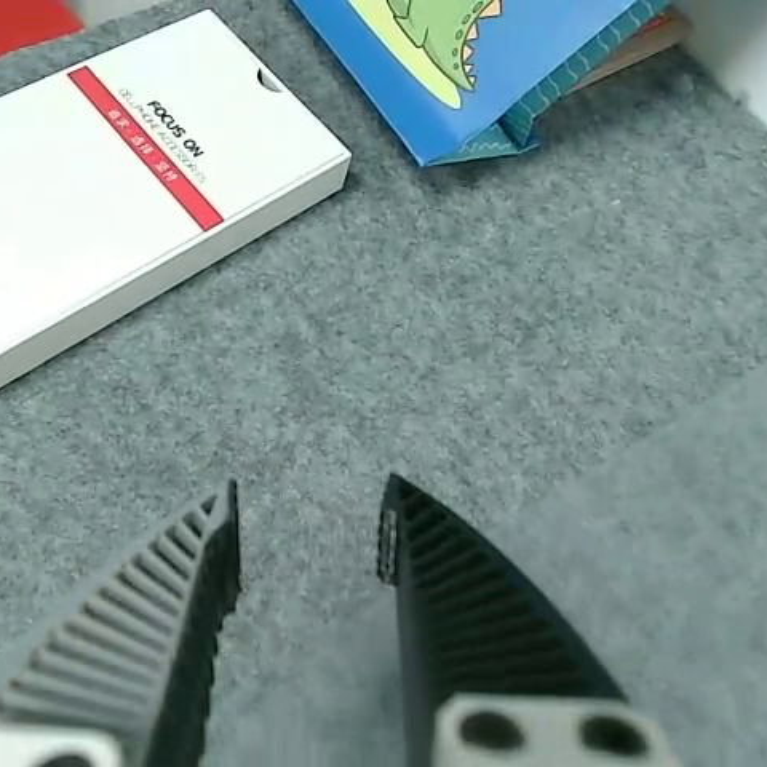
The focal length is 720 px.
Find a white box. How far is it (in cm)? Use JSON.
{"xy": [75, 192], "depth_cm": 26.3}
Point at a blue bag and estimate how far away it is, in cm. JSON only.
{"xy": [494, 66], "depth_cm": 28.3}
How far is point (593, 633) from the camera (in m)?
0.246
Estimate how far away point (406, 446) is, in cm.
26.4
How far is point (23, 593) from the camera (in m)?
0.226
